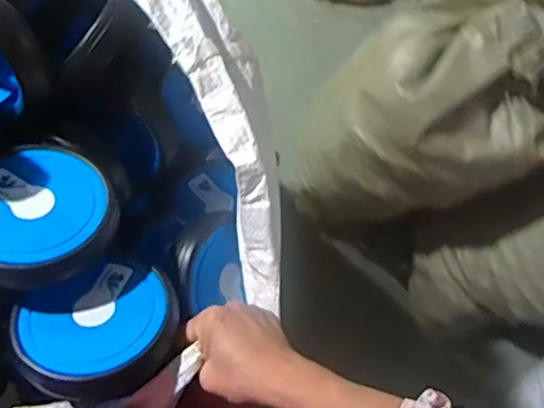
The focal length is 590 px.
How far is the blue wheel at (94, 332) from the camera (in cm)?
49.9
